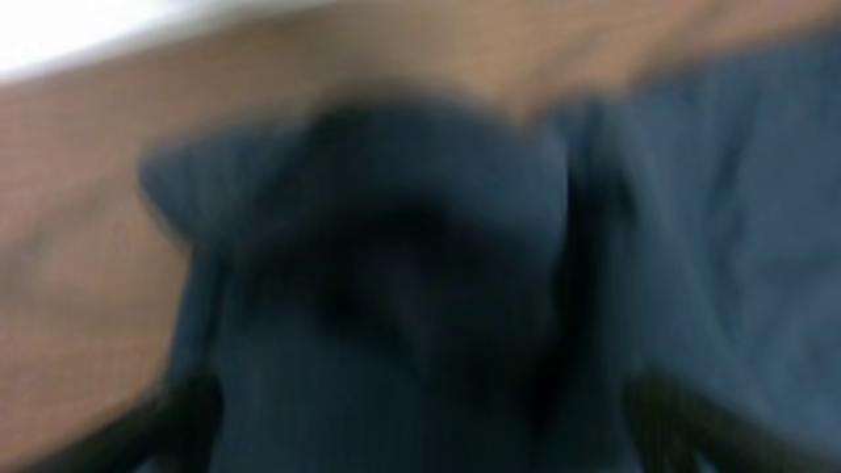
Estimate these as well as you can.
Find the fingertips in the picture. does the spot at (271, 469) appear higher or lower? lower
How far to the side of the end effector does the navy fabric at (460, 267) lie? right 1.5 cm
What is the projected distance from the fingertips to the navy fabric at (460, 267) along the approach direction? approximately 8.1 cm
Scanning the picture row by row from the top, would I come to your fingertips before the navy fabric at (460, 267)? no
